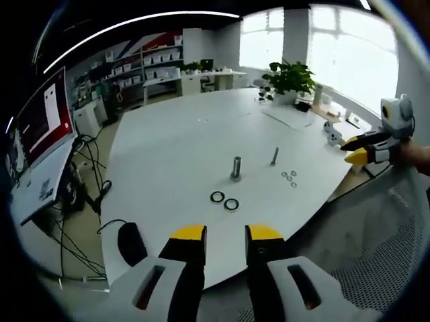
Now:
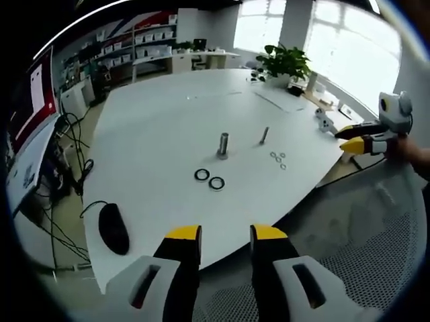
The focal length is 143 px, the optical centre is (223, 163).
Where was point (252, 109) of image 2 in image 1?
[262, 129]
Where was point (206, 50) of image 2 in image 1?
[214, 70]
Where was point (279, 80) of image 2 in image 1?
[286, 97]
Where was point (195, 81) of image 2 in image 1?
[206, 104]
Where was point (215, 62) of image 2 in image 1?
[223, 82]
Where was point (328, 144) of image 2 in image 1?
[337, 157]
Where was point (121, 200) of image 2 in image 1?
[139, 218]
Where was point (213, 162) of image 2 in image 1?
[227, 185]
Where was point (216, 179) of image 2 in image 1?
[231, 200]
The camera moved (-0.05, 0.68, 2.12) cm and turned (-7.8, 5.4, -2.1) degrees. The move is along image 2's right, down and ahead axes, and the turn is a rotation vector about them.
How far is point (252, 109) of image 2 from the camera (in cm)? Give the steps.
Match in image 1: (262, 129)
Lens distortion: too large to triangulate
Depth: about 56.8 cm
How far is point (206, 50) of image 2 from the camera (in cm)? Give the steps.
Match in image 1: (214, 70)
Lens distortion: too large to triangulate
Depth: about 278.0 cm
